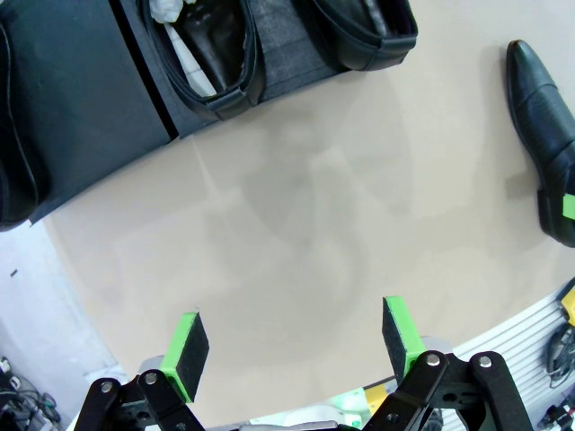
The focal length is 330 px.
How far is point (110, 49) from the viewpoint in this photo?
0.781 ft

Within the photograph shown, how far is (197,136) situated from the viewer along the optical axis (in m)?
0.345

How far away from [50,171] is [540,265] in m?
0.646

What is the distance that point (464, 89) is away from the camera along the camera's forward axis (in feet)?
1.082

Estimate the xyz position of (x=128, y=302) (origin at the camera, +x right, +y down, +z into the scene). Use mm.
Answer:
(-214, 108, 389)

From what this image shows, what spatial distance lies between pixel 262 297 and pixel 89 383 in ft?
6.095

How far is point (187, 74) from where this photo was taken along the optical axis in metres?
0.231

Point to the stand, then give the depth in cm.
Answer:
(82, 108), 25.9 cm

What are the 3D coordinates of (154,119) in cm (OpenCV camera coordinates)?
(-12.3, -9.3, 27.4)

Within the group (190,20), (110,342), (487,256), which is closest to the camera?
(190,20)

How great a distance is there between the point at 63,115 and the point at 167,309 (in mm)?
265

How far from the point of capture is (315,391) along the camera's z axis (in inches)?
16.45

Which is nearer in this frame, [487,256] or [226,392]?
[487,256]

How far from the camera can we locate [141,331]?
15.67 inches

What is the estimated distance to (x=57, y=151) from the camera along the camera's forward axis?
274 millimetres

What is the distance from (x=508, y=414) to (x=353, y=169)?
0.311 meters

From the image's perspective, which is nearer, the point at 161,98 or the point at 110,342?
the point at 161,98

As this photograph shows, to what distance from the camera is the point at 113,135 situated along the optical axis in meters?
0.275
